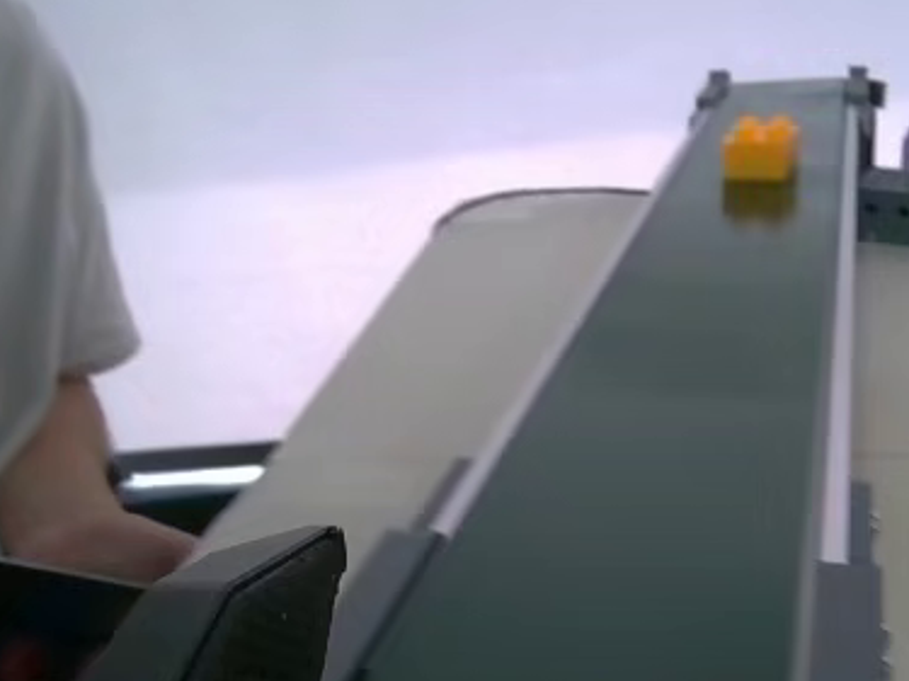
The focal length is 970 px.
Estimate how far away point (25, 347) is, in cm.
62.3
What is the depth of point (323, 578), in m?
0.10
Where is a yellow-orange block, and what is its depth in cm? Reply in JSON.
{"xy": [759, 146], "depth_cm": 47.6}
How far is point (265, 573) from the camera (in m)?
0.09
